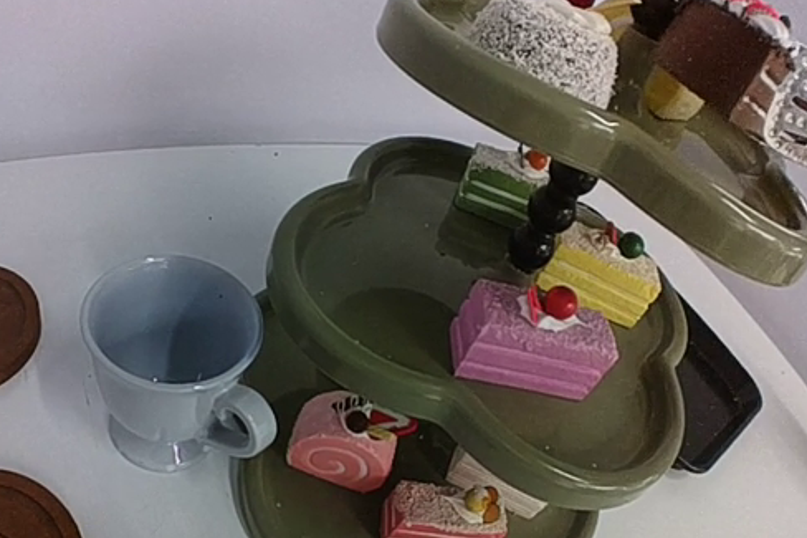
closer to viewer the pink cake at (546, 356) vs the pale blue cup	The pink cake
